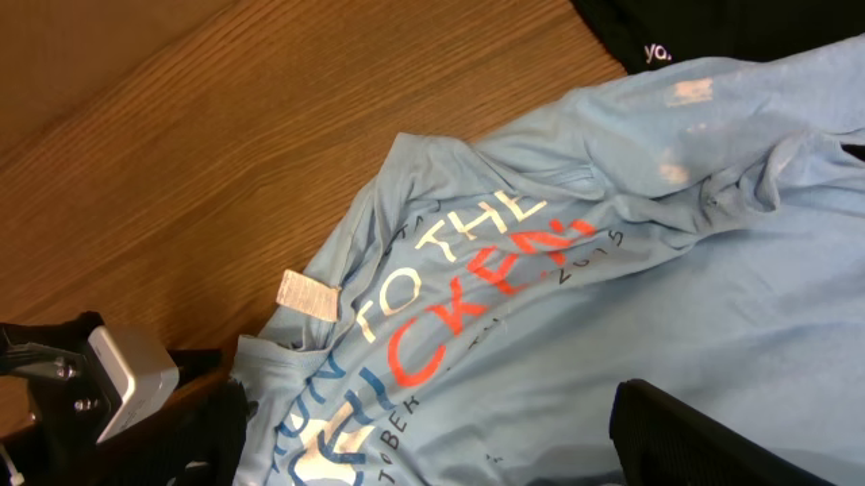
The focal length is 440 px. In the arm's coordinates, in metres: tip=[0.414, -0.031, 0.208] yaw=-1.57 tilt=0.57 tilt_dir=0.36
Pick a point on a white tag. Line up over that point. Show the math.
White tag: pixel (307, 296)
Spot straight below the gripper: (498, 323)
Error right in the picture ≈ -0.138 m
Error up in the picture ≈ 0.017 m
Picture right, in the arm's axes = (cos(yaw), sin(yaw)) = (cos(-1.57), sin(-1.57)) = (0.001, -1.000)
Picture up, in the arm's axes = (-sin(yaw), cos(yaw)) = (1.000, 0.001)
Move = error right × picture right + error up × picture up = -0.138 × (0.001, -1.000) + 0.017 × (1.000, 0.001) = (0.017, 0.138) m
Target = tip + move = (0.414, -0.031) + (0.017, 0.138) = (0.431, 0.107) m
Distance to move = √(0.017² + 0.138²) = 0.139 m
Lined up before moving (within 0.02 m)? 0.139 ≥ 0.02, so no
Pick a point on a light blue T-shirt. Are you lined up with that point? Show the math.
Light blue T-shirt: pixel (562, 258)
Spot straight below the gripper: (498, 323)
Error right in the picture ≈ 0.044 m
Error up in the picture ≈ 0.045 m
Picture right, in the arm's axes = (cos(yaw), sin(yaw)) = (cos(-1.57), sin(-1.57)) = (0.001, -1.000)
Picture up, in the arm's axes = (-sin(yaw), cos(yaw)) = (1.000, 0.001)
Move = error right × picture right + error up × picture up = 0.044 × (0.001, -1.000) + 0.045 × (1.000, 0.001) = (0.045, -0.044) m
Target = tip + move = (0.414, -0.031) + (0.045, -0.044) = (0.459, -0.075) m
Distance to move = √(0.045² + (-0.044)²) = 0.063 m
Lined up (within 0.02 m)? 0.063 ≥ 0.02, so no
